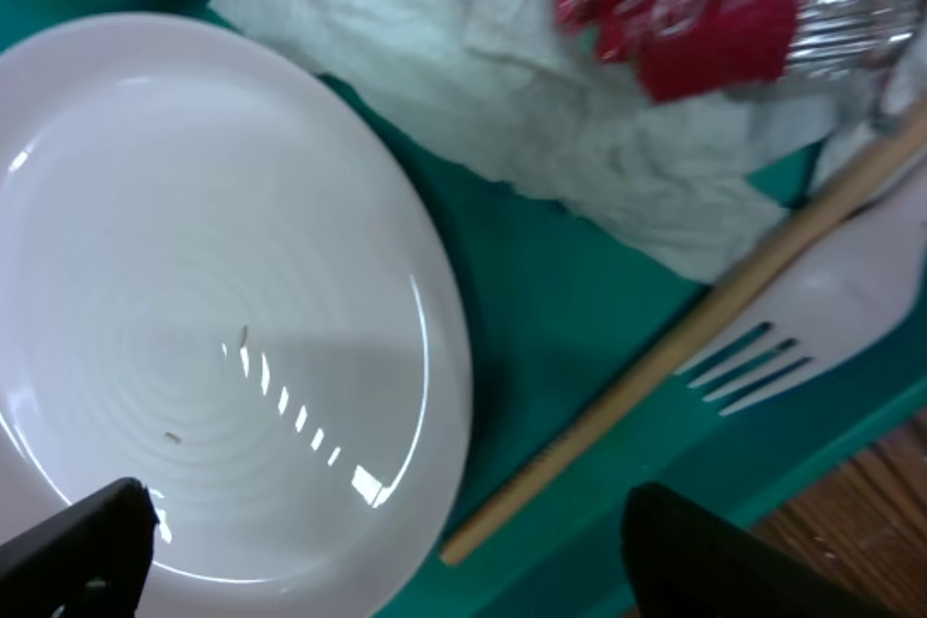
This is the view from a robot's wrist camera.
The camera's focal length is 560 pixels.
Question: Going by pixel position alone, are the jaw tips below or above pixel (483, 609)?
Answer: above

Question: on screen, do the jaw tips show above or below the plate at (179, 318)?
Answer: below

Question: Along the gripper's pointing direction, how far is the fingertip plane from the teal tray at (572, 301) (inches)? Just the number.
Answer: 2.4

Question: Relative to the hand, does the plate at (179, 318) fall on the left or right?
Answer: left

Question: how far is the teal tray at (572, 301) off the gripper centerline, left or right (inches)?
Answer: 1.9 to the right

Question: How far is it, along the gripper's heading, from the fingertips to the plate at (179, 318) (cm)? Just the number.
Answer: 8.4

